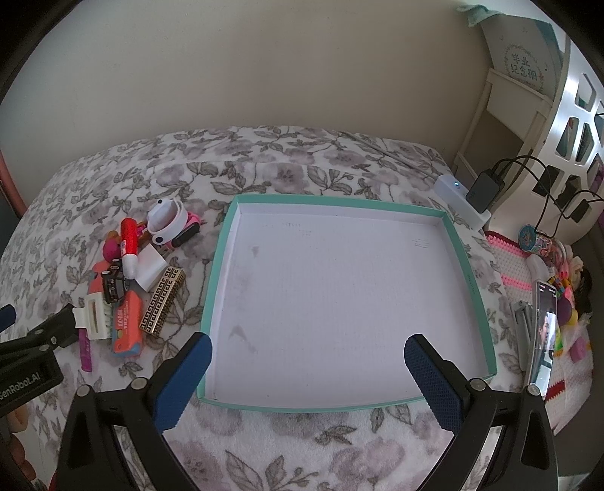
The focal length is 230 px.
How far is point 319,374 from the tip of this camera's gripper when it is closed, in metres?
0.089

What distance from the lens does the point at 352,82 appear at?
1.263 ft

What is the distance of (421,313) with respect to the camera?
0.229m

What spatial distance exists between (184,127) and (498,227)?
0.738m

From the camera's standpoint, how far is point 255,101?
0.425 m

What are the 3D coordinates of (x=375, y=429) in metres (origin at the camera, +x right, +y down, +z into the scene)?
(0.063, 0.148, 0.166)

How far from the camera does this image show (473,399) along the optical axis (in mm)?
53

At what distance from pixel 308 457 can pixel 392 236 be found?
268 millimetres

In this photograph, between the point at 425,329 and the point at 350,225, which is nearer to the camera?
the point at 425,329

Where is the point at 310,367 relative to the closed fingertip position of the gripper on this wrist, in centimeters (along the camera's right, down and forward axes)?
(0.3, 5.5, 6.7)

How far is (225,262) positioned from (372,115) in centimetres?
47.1

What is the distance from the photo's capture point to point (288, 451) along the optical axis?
154 mm

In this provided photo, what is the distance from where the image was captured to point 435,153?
1.453 feet

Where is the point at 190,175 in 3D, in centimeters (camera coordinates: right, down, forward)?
(-19.5, -15.4, 33.5)

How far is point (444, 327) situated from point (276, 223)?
235 mm

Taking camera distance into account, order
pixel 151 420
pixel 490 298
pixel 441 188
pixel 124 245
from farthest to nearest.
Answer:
pixel 441 188
pixel 490 298
pixel 124 245
pixel 151 420

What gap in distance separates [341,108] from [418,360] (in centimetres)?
53.5

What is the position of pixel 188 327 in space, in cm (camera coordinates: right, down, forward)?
(-12.0, 6.3, 20.9)

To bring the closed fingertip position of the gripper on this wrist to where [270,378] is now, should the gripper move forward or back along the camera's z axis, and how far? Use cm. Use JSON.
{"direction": "forward", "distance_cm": 6.0}

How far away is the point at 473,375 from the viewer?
189mm

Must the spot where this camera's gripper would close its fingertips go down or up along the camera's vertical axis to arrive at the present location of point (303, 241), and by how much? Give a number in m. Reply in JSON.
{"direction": "up", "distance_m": 0.066}

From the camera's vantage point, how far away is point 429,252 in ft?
0.904

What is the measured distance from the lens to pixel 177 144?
1.337 feet

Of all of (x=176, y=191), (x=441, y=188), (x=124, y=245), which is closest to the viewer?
(x=124, y=245)

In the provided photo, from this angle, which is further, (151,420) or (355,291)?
(355,291)

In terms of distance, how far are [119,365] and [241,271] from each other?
18.2cm

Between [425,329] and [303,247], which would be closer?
[425,329]
